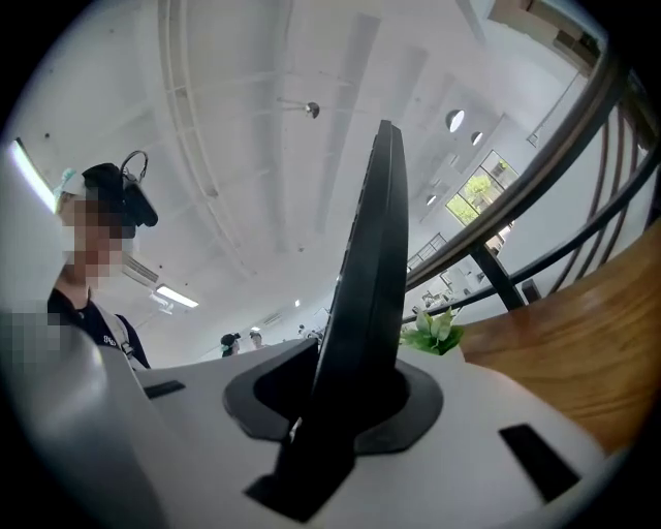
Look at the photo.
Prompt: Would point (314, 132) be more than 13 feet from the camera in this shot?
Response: no

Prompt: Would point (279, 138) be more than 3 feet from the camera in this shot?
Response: yes

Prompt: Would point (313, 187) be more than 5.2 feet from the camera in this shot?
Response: yes

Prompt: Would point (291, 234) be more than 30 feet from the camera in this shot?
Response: no

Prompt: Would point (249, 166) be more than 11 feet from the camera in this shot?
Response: no

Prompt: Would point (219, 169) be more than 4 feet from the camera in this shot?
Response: yes

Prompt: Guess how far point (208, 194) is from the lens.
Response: roughly 6.1 feet

